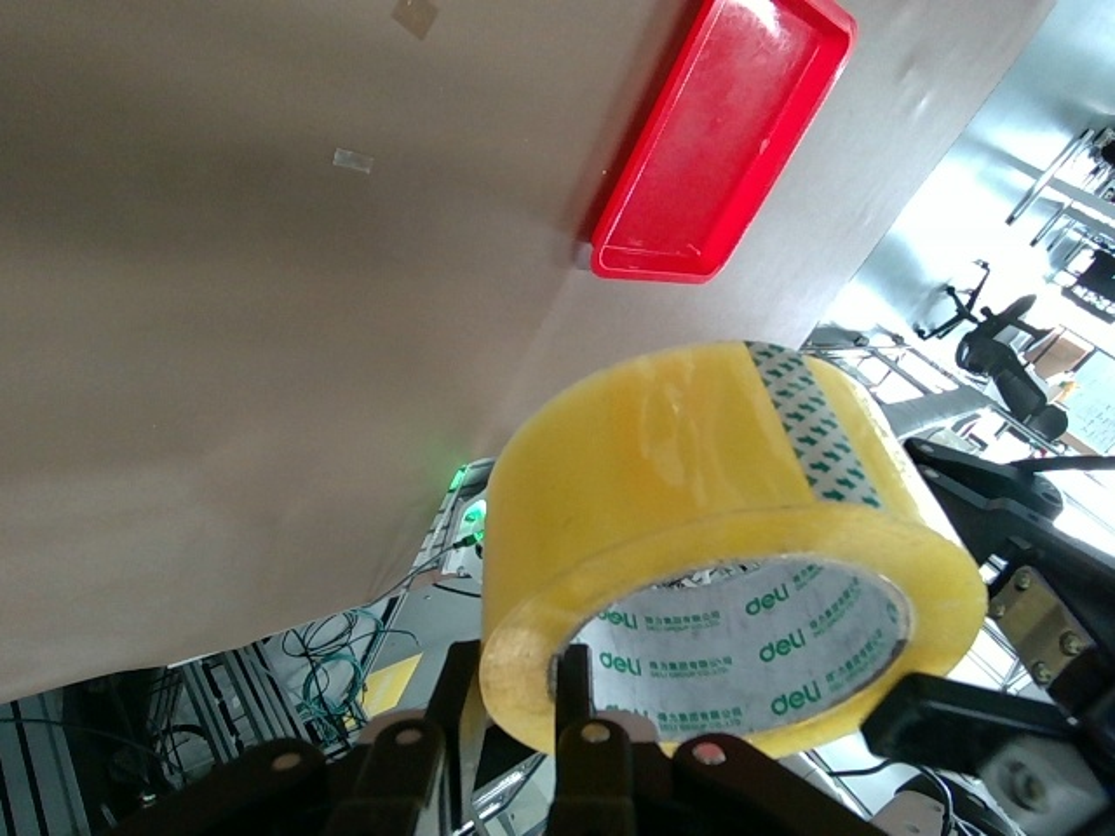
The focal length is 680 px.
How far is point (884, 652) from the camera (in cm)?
15.3
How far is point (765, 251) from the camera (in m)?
1.022
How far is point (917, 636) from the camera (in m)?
0.143
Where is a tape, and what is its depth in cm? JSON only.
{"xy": [709, 514], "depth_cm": 11.2}
